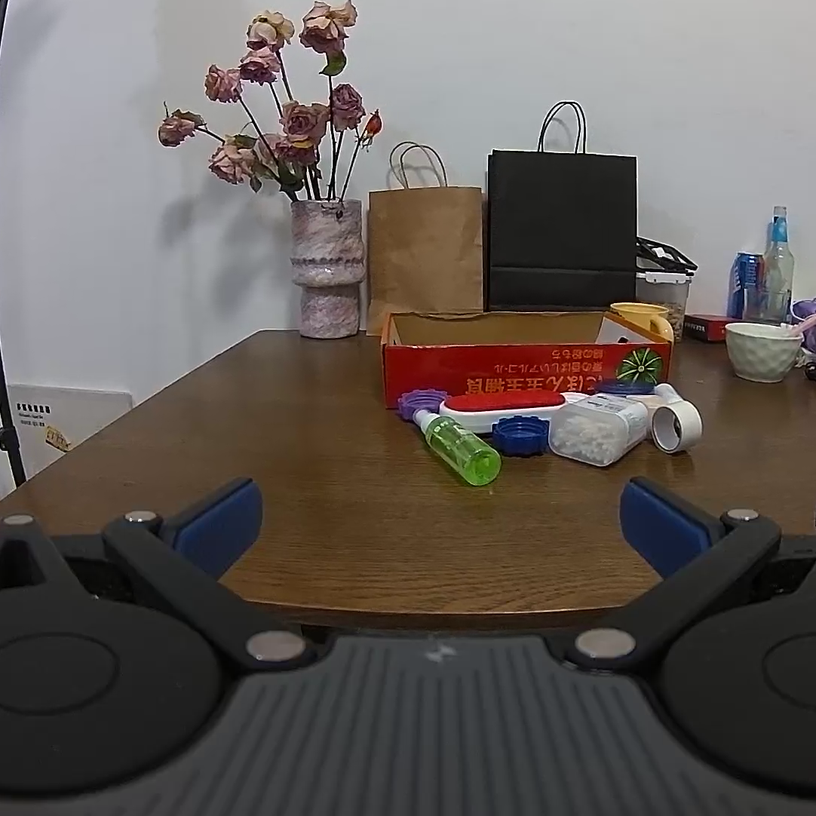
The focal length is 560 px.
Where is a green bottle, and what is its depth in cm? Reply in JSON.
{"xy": [458, 449], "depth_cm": 44.4}
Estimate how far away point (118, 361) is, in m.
1.120
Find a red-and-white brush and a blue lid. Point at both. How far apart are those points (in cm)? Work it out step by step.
Red-and-white brush: pixel (499, 406), depth ≈ 52.9 cm
Blue lid: pixel (522, 437), depth ≈ 48.1 cm
Gap across the image ≈ 2.6 cm
Depth gap = 52.9 − 48.1 = 4.8 cm
Distance = √(gap across the image² + depth gap²) = √(2.6² + 4.8²) = 5.5 cm
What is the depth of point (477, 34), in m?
0.955
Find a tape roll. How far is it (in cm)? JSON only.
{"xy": [676, 429], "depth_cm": 47.7}
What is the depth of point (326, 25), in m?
0.670
